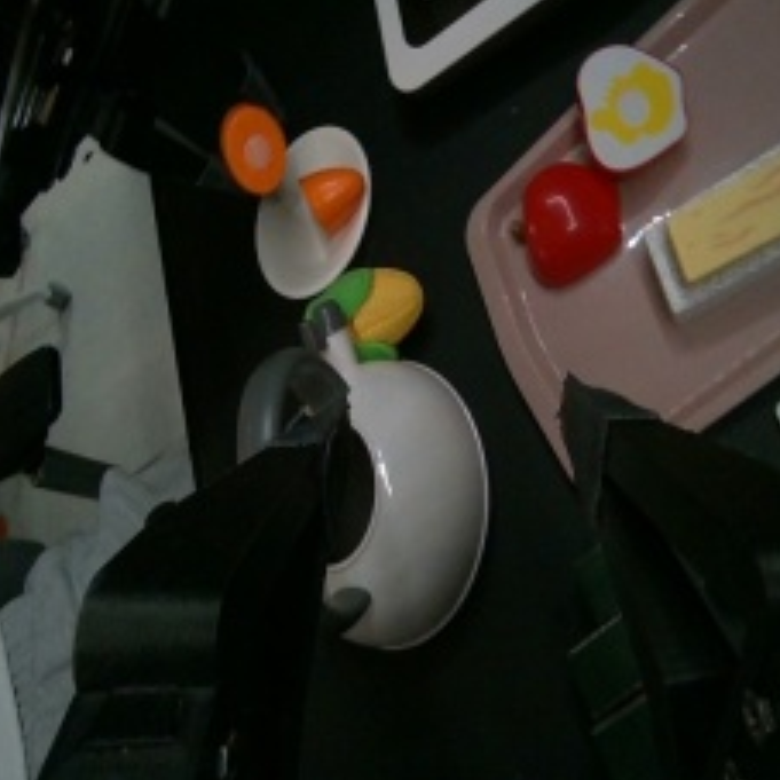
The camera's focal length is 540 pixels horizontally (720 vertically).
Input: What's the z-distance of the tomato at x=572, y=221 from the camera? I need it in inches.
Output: ~11.1 inches
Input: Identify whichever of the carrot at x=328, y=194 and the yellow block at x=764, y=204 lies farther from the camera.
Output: the carrot
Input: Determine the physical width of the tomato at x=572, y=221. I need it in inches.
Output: ~2.0 inches
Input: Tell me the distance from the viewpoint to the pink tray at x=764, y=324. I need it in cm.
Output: ~25.0 centimeters
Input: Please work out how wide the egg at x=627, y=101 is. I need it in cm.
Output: ~4.7 centimeters
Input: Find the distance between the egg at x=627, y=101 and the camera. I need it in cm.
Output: ~27.7 centimeters
